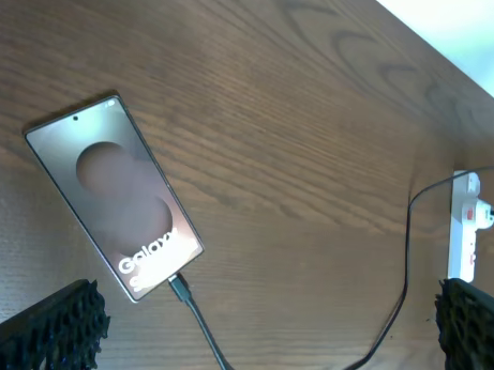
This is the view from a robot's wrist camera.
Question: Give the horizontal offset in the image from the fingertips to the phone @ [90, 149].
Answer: 14.3 centimeters left

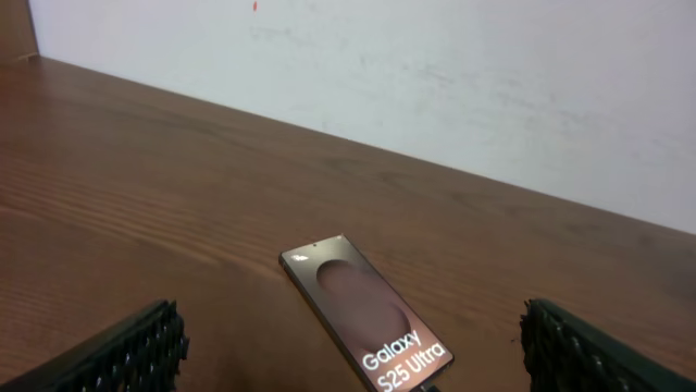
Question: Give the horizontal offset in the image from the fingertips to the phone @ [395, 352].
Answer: 3.5 centimeters right

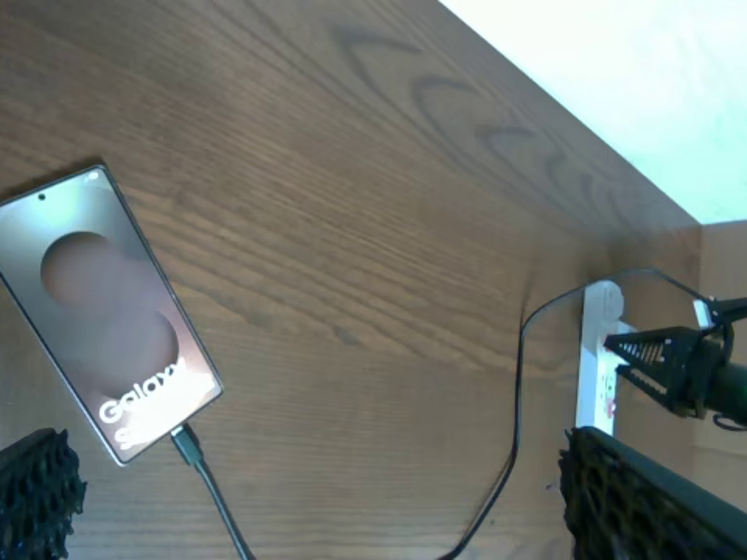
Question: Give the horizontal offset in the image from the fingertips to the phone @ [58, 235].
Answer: 14.3 centimeters left

